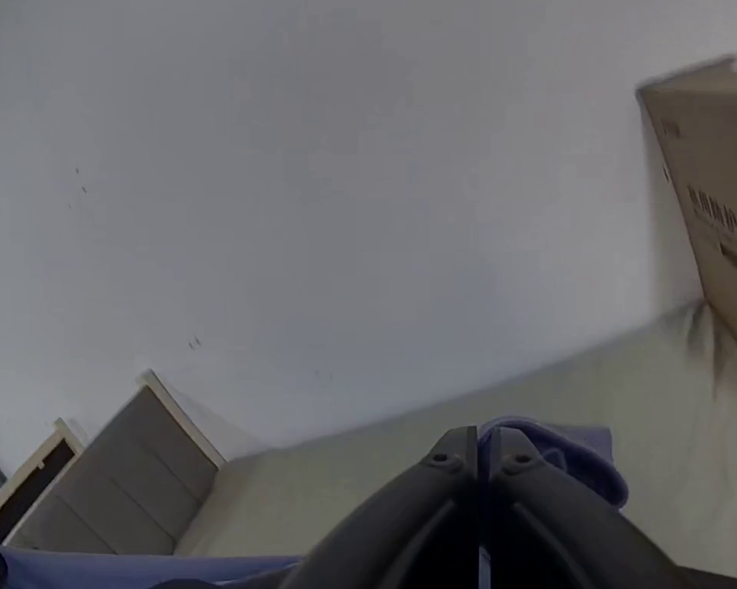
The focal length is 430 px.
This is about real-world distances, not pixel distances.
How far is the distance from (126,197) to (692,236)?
136.1 centimetres

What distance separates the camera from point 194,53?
0.85 meters

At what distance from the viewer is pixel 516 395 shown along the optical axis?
2.912ft

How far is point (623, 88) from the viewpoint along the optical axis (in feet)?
2.12

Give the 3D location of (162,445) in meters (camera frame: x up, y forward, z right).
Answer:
(-0.464, 1.229, -0.652)

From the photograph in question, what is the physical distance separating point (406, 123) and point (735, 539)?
0.87m

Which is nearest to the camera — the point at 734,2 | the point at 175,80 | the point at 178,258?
the point at 734,2

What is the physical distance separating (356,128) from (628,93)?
541 mm

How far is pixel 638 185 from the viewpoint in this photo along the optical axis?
0.71 metres

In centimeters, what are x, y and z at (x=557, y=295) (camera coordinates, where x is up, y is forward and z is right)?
(-0.7, 86.3, 39.8)

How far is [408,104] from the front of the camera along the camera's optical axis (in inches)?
30.67

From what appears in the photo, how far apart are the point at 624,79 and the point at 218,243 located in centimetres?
96.4

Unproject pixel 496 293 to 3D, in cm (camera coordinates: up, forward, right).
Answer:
(0.1, 89.8, 27.2)

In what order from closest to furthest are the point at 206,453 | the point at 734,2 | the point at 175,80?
1. the point at 734,2
2. the point at 175,80
3. the point at 206,453

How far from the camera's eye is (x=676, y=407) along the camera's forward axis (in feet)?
1.92

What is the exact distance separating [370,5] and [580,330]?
819 mm

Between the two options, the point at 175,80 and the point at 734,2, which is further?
the point at 175,80

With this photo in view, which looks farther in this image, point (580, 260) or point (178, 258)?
point (178, 258)

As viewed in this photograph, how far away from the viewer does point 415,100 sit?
77.2 centimetres

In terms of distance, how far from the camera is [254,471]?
1.23 metres

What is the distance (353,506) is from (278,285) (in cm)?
52.3

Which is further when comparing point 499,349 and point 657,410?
point 499,349

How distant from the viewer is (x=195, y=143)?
36.99 inches
